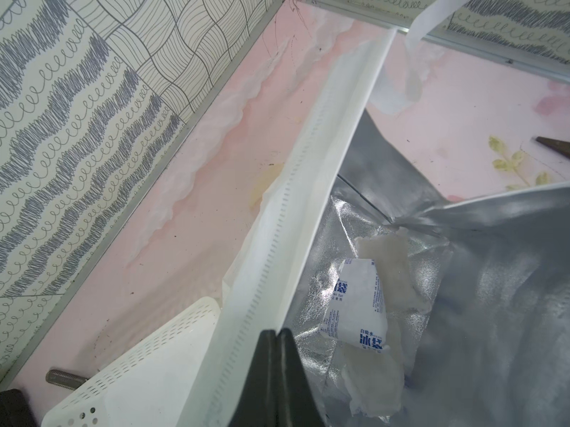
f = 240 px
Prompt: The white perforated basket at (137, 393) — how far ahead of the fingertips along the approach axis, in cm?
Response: 15.2 cm

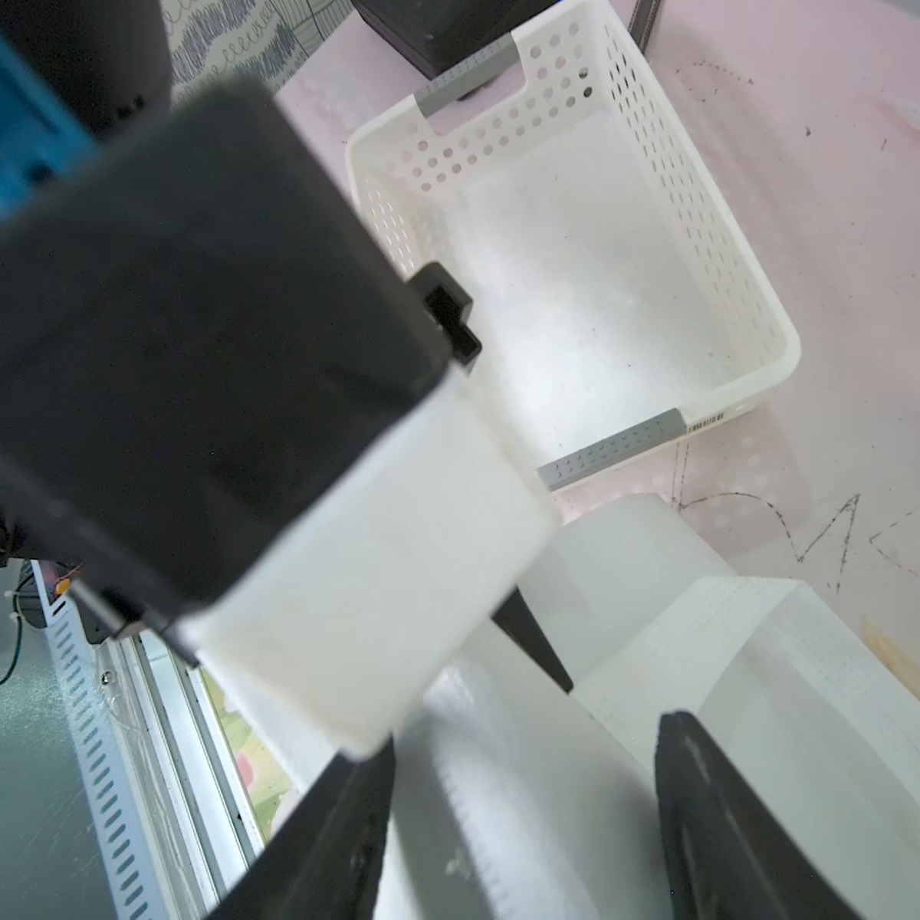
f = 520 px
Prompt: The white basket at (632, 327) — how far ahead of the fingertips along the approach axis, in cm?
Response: 30.5 cm

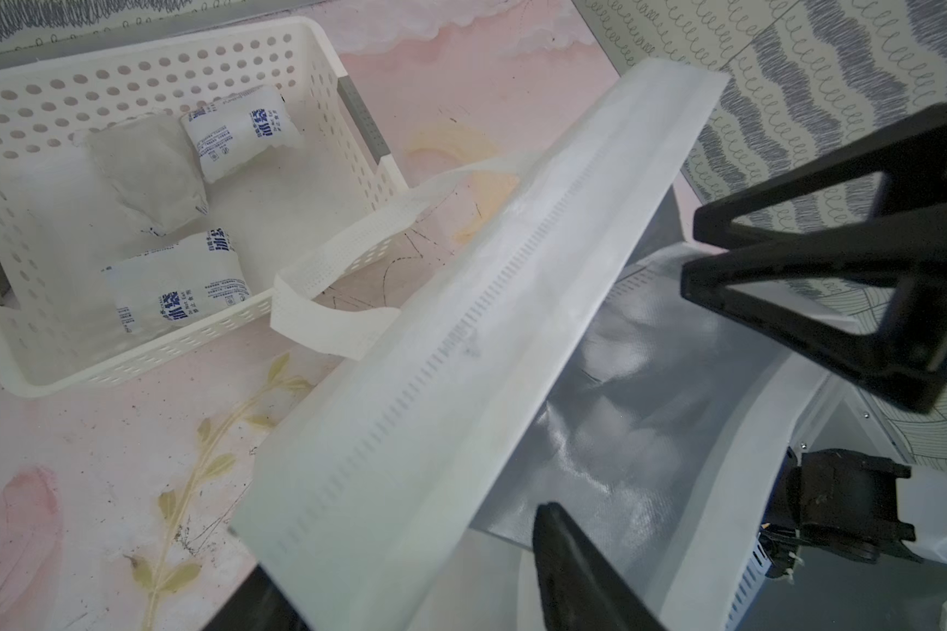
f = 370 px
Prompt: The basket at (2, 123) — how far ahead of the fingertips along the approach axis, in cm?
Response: 24.8 cm

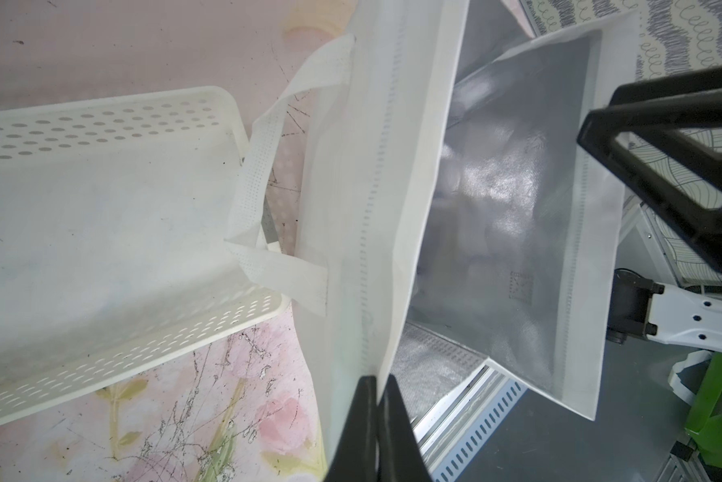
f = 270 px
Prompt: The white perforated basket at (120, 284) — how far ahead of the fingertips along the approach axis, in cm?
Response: 18.0 cm

